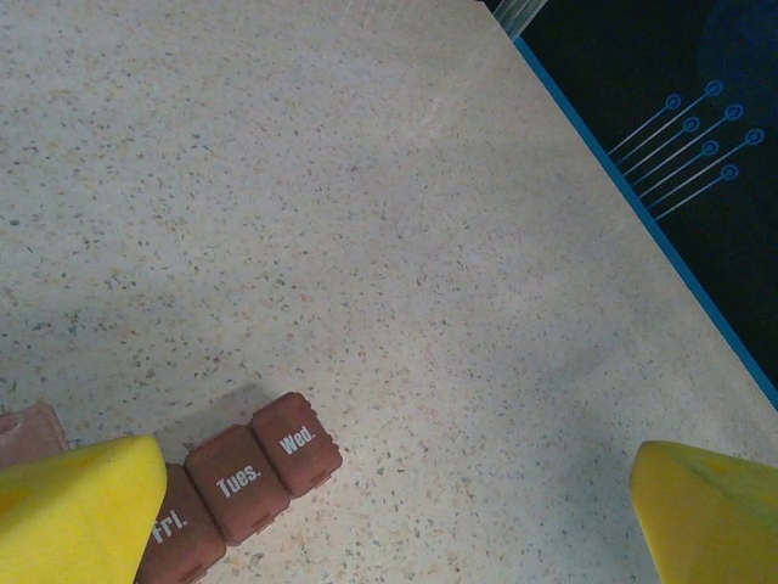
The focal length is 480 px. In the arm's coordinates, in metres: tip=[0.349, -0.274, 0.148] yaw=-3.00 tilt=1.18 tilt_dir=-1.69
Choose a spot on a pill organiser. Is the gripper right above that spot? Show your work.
Pill organiser: at (249, 476)
Where the gripper would land: (233, 541)
Gap right in the image ≈ 0.001 m
Gap up in the image ≈ 0.023 m
Image right, in the arm's axes = (cos(yaw), sin(yaw)) = (cos(-3.00), sin(-3.00)) = (-0.990, -0.141)
Image up, in the arm's axes = (-sin(yaw), cos(yaw)) = (0.141, -0.990)
Move = gap right × image right + gap up × image up = 0.001 × (-0.990, -0.141) + 0.023 × (0.141, -0.990) = (0.002, -0.023) m
Target = tip + move = (0.349, -0.274) + (0.002, -0.023) = (0.351, -0.297) m
Length of the move = √(0.002² + (-0.023)²) = 0.023 m
Lined up (within 0.02 m)? 0.023 ≥ 0.02, so no
